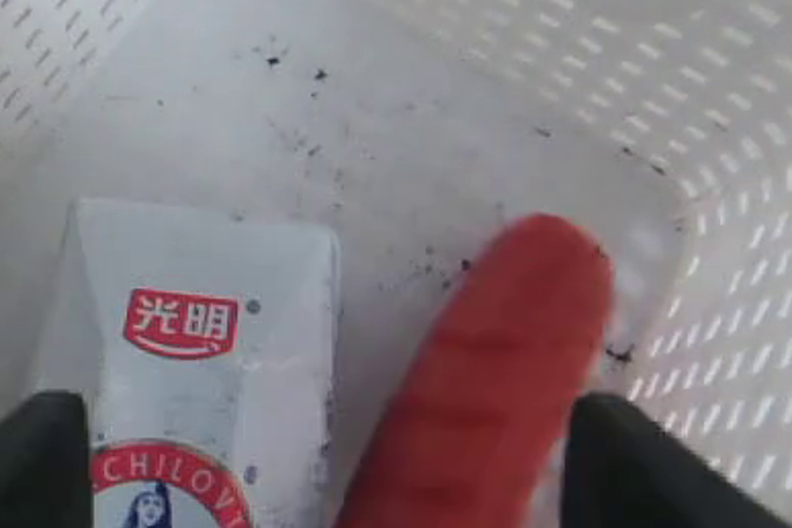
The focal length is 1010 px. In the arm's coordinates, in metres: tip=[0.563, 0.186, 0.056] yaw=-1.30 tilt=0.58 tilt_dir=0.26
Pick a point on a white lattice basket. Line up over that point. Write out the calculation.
White lattice basket: at (37, 9)
Spot straight below the gripper: (327, 456)
Error right in the picture ~ -0.053 m
Error up in the picture ~ 0.076 m
Picture right, in the arm's axes = (cos(yaw), sin(yaw)) = (cos(-1.30), sin(-1.30)) = (0.267, -0.964)
Picture up, in the arm's axes = (-sin(yaw), cos(yaw)) = (0.964, 0.267)
Move = error right * picture right + error up * picture up = -0.053 * (0.267, -0.964) + 0.076 * (0.964, 0.267) = (0.059, 0.071) m
Goal = tip + move = (0.563, 0.186) + (0.059, 0.071) = (0.622, 0.257) m
Distance to move = sqrt(0.059**2 + 0.071**2) = 0.092 m
Lined up before the move (within 0.02 m)? 0.092 >= 0.02, so no
